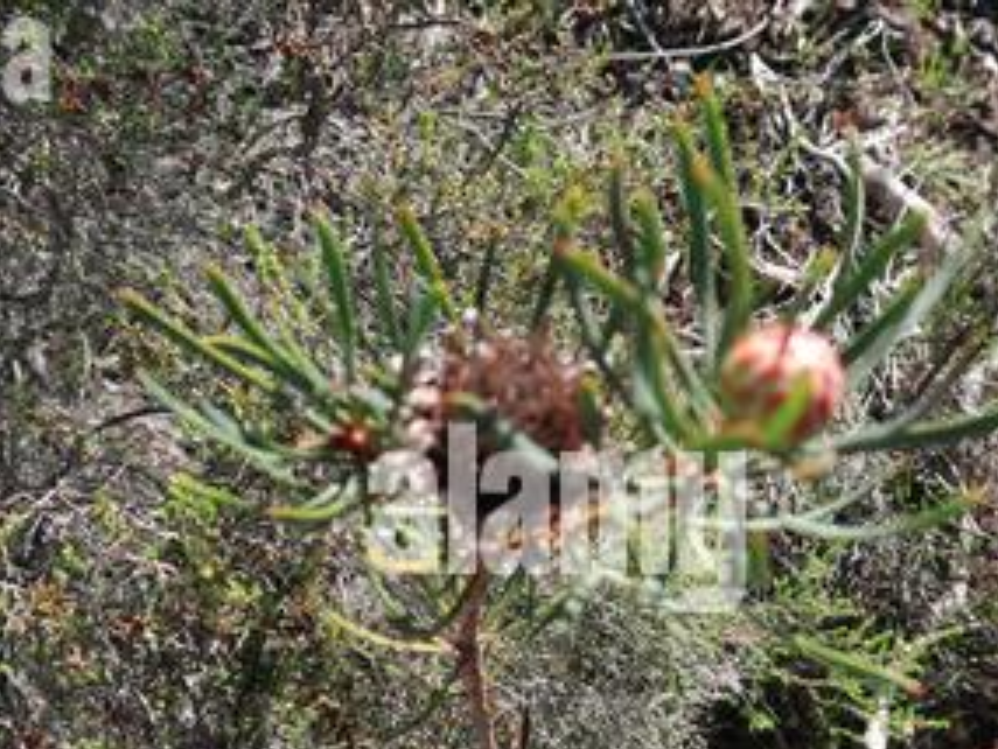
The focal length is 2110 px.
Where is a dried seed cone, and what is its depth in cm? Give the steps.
Location: (495, 390)
Opposite edges: (407, 400), (576, 390)
Size in pixels = √((576 − 407)² + (400 − 390)²) = 169 px
Physical size ≈ 3.3 cm
Depth = focal length × physical size ÷ size in pixels = 2110 × 3.3 ÷ 169 = 41.2 cm
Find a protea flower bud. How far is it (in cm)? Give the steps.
Location: (779, 379)
Opposite edges: (723, 379), (845, 379)
Size in pixels = 845 − 723 = 122 px
Physical size ≈ 2.2 cm
Depth = focal length × physical size ÷ size in pixels = 2110 × 2.2 ÷ 122 = 38.0 cm
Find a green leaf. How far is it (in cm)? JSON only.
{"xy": [933, 428], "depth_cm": 40.0}
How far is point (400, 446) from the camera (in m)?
0.415
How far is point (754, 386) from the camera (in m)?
0.376
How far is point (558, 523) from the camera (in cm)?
42.5
